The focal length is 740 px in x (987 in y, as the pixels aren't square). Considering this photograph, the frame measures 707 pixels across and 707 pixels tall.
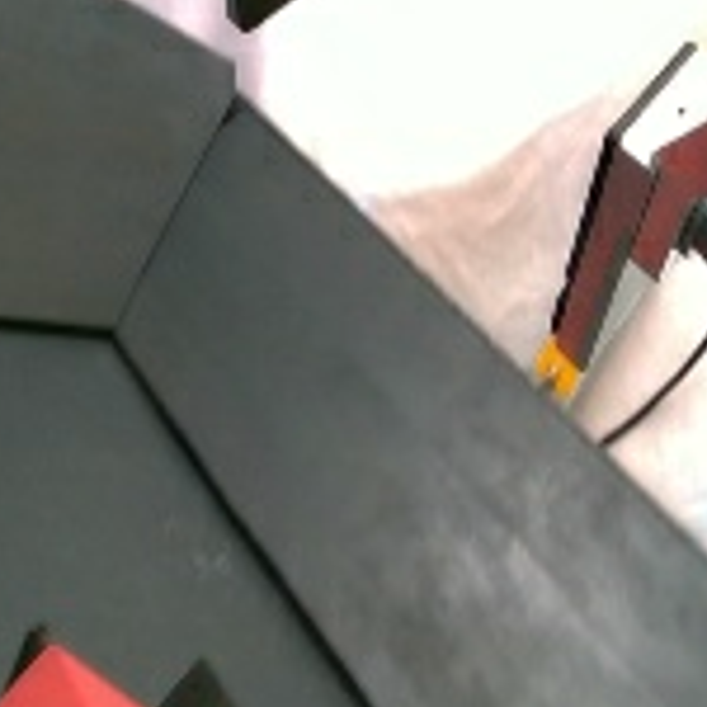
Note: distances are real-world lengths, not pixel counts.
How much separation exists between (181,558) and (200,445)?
85 mm

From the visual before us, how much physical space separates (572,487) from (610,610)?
63 mm

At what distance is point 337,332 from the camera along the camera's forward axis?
21.60 inches

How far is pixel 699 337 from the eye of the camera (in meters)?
0.566

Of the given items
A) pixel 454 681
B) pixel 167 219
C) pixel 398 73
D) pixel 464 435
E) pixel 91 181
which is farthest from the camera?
pixel 398 73

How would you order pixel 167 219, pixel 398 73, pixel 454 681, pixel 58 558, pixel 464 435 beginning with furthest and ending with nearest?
pixel 398 73 → pixel 167 219 → pixel 464 435 → pixel 454 681 → pixel 58 558

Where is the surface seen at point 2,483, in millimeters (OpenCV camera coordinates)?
(-184, 51, 393)

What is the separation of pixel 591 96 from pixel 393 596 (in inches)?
13.51

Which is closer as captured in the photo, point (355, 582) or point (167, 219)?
point (355, 582)

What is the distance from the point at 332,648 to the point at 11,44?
1.200 ft

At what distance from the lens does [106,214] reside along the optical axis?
1.825ft

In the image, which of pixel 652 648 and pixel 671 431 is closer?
pixel 652 648

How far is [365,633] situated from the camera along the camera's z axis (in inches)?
17.52

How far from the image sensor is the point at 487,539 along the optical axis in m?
0.471

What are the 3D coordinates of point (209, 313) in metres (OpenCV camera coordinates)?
(-0.108, -0.023, 0.561)

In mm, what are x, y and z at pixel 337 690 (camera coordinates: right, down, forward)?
(-9, 144, 434)

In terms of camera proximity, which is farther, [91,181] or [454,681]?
[91,181]

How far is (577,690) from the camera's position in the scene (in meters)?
0.427

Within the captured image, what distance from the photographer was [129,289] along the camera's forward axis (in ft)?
1.877

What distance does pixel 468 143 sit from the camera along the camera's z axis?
636 millimetres

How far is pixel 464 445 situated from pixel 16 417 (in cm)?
28.1

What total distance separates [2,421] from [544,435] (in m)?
0.340

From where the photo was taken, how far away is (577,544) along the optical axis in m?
0.468
